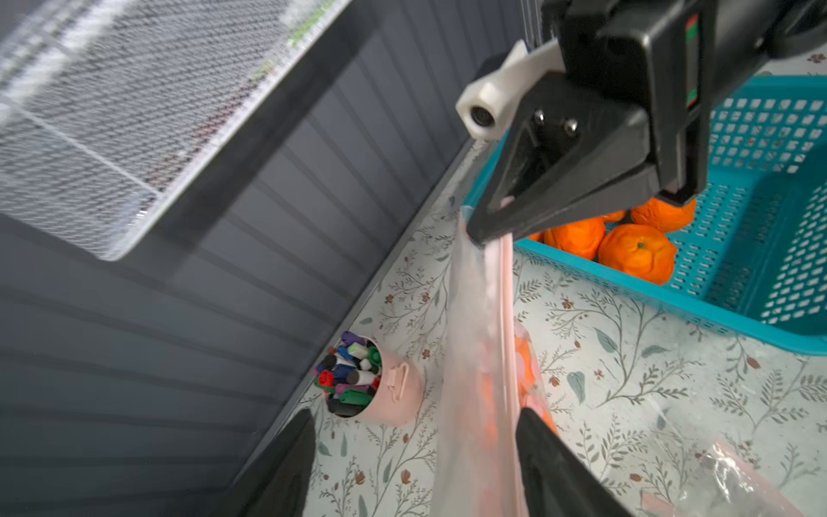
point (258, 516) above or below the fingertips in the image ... below
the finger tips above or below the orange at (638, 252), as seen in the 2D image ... below
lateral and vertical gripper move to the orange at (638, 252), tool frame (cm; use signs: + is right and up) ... [25, -5]
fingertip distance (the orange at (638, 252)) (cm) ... 34
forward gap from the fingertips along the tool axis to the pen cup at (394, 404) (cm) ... 18
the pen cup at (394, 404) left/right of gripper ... left
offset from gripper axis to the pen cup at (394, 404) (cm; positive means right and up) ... [-2, -23]
